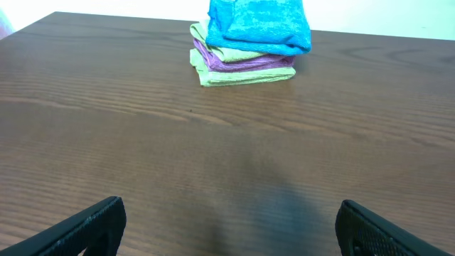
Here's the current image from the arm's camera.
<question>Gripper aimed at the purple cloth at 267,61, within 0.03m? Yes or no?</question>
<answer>No</answer>
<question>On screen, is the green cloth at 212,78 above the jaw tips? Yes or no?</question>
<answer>Yes</answer>
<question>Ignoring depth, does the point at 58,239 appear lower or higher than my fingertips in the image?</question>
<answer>Lower</answer>
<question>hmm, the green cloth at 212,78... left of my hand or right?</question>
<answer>Left</answer>
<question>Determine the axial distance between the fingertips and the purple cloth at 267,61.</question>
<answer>0.298m</answer>
